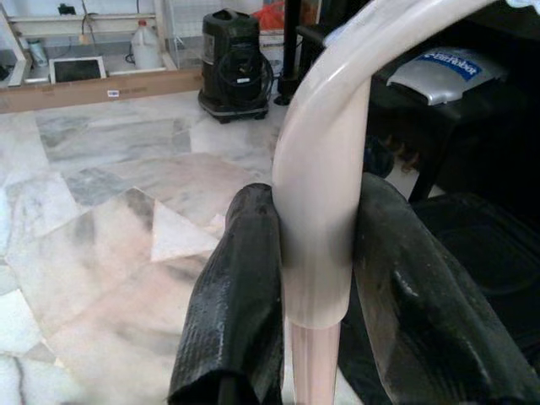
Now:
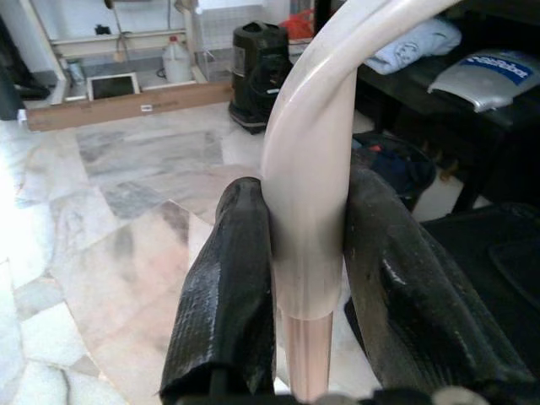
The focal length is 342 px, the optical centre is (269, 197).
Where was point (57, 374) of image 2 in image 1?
[10, 362]
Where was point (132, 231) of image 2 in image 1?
[94, 218]
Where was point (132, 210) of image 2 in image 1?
[95, 197]
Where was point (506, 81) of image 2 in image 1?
[457, 77]
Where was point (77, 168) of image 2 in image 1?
[37, 153]
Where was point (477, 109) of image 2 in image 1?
[430, 102]
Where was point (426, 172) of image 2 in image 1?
[385, 163]
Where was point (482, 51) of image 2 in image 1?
[438, 48]
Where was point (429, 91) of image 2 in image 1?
[387, 84]
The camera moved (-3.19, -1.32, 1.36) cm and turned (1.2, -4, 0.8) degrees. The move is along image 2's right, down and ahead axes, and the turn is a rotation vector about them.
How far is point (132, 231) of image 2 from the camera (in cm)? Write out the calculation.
Match in image 1: (94, 218)
Lens distortion: small
Corrected for the turn = (94, 218) rotated by (-1.2, 4, -0.8) degrees = (123, 227)
Parallax in x = 123 - 132 = -9 px, too small to triangulate
Depth by eye ≈ 104.7 cm
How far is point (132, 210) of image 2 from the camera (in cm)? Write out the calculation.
Match in image 1: (95, 197)
Lens distortion: small
Corrected for the turn = (95, 197) rotated by (-1.2, 4, -0.8) degrees = (124, 206)
Parallax in x = 124 - 132 = -8 px, too small to triangulate
Depth by eye ≈ 112.1 cm
